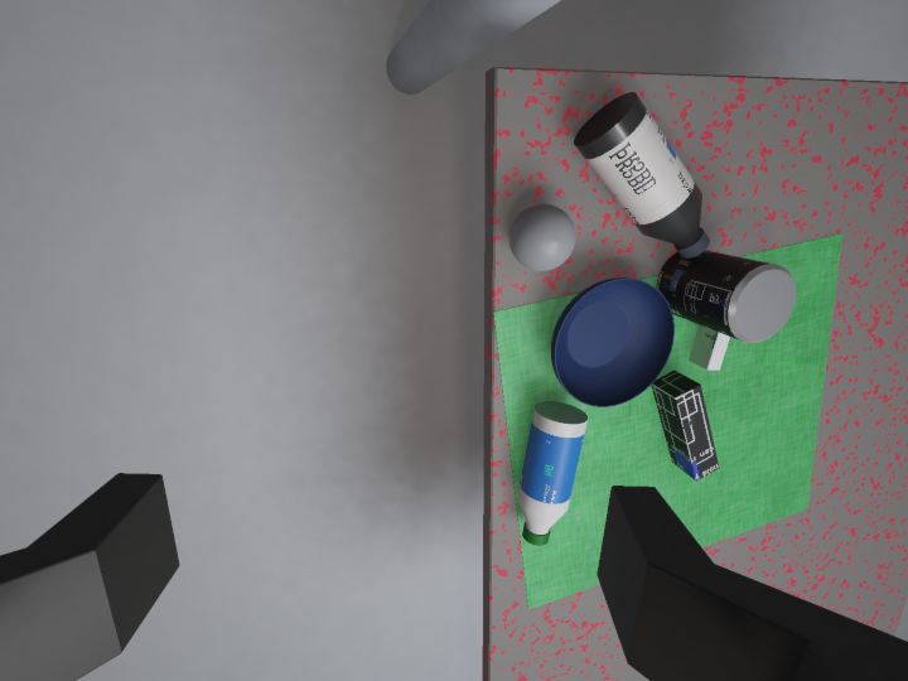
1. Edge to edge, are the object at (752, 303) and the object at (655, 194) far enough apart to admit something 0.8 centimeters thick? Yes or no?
No
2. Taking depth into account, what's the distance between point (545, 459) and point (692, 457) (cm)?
19.1
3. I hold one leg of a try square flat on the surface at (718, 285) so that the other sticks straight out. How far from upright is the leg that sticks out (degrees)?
90
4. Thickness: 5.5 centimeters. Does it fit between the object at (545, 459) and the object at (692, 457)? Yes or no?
Yes
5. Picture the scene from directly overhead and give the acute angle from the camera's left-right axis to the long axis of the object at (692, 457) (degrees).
67
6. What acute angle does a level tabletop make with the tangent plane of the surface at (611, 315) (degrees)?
0
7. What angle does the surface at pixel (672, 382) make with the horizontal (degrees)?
90
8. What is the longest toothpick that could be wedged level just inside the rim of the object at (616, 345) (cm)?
13.4
